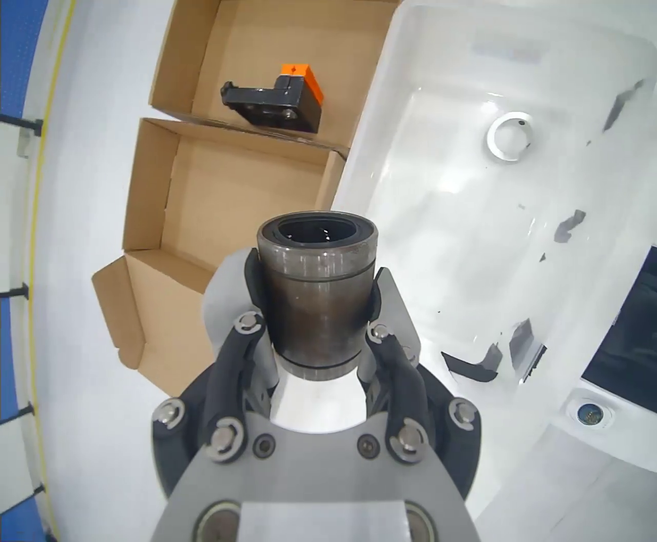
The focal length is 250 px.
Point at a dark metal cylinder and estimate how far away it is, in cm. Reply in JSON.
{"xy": [316, 288], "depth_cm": 9.2}
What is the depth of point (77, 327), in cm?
173.8
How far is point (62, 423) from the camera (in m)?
2.042
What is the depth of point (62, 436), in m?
2.088
